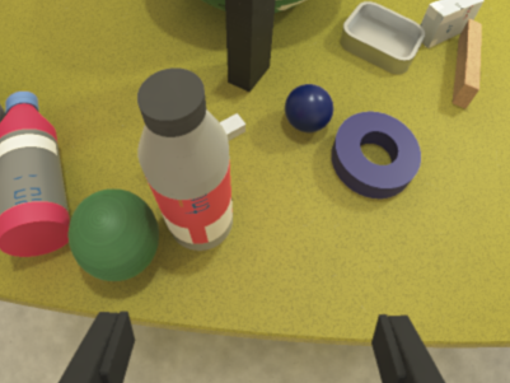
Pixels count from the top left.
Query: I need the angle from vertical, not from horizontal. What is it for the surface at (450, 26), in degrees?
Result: Around 0 deg.
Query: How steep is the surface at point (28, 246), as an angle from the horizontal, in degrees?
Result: Around 90 deg.
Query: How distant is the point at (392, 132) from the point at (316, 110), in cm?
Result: Around 6.8 centimeters.
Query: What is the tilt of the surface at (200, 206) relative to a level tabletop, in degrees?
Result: Around 90 deg.
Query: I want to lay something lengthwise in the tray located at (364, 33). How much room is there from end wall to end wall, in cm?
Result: Around 6.7 centimeters.
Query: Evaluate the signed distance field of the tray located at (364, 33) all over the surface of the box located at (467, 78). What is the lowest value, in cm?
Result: Around 4.3 centimeters.
